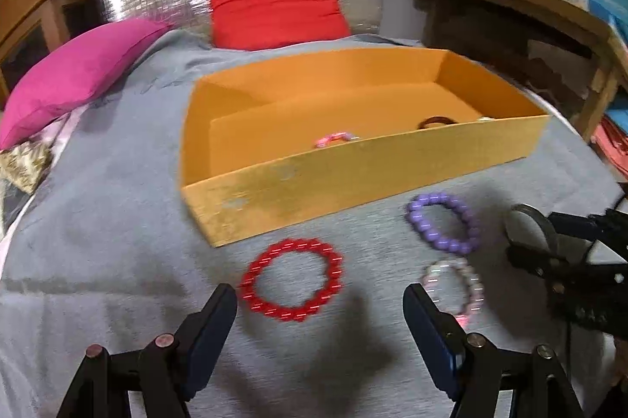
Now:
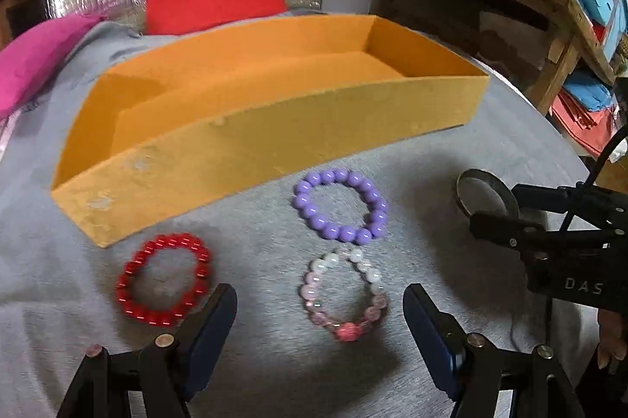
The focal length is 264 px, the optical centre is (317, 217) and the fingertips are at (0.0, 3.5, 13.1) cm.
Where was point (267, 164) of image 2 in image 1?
[380, 184]
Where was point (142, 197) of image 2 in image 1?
[276, 202]
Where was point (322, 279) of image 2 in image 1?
[436, 281]
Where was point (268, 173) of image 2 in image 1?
[381, 192]
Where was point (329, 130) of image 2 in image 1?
[426, 159]
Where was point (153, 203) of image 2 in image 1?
[284, 209]
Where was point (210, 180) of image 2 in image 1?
[336, 194]
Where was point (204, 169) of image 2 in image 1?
[334, 184]
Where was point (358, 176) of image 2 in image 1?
[456, 200]
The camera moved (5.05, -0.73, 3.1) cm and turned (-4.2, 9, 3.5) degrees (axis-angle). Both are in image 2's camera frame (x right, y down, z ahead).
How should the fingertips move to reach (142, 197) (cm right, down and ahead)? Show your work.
Match in image 1: (276, 202)
Lens distortion: too large to triangulate
Depth: about 13.1 cm
Right of the camera: about -10.4 cm
Down from the camera: about -1.2 cm
Offset = (right, down, depth) - fingertips = (-10.4, -1.2, 13.1) - (0.0, 3.5, 13.1) = (-10.4, -4.7, 0.0) cm
Would closing now pinch that exact spot? no
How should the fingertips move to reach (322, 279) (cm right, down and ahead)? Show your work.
Match in image 1: (436, 281)
Lens distortion: too large to triangulate
Depth: about 13.9 cm
Right of the camera = (x - centre x) * depth / focal length = (322 - 317) * 13.9 / 264 = 0.3 cm
Down from the camera = (y - centre y) * depth / focal length = (279 - 217) * 13.9 / 264 = 3.3 cm
Offset = (right, down, depth) - fingertips = (0.3, 3.3, 13.9) - (0.0, 3.5, 13.1) = (0.3, -0.2, 0.8) cm
Would closing now pinch that exact spot? maybe
